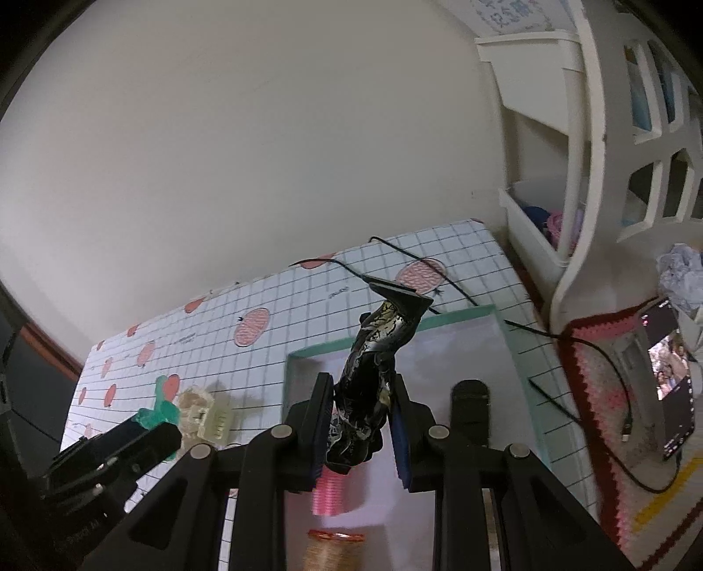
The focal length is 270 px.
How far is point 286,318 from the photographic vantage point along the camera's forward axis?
1.258ft

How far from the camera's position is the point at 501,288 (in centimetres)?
29.7

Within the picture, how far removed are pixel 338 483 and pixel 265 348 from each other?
21.7 cm

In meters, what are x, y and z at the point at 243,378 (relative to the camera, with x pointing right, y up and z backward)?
(-0.155, -0.094, -0.338)

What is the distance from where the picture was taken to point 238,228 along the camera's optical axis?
0.468m

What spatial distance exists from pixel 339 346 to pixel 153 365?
1.408 feet

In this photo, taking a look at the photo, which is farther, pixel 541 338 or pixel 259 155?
pixel 259 155

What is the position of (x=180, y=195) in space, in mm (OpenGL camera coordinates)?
(-331, 215, -395)

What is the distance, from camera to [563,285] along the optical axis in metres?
0.204

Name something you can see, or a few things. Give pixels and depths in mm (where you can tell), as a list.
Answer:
- cable (571, 338)
- pink comb (330, 492): 195 mm
- phone (672, 387)

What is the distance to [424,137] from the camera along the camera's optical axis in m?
0.357

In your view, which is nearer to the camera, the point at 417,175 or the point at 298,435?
the point at 298,435

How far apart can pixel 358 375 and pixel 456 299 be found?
236mm

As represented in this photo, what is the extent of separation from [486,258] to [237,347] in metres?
0.383

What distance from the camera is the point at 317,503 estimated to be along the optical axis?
0.626 ft

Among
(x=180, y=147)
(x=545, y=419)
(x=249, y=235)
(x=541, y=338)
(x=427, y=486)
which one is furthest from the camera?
(x=249, y=235)

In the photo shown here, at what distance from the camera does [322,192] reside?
42.9cm

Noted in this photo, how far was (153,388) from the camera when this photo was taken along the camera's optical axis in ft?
1.275
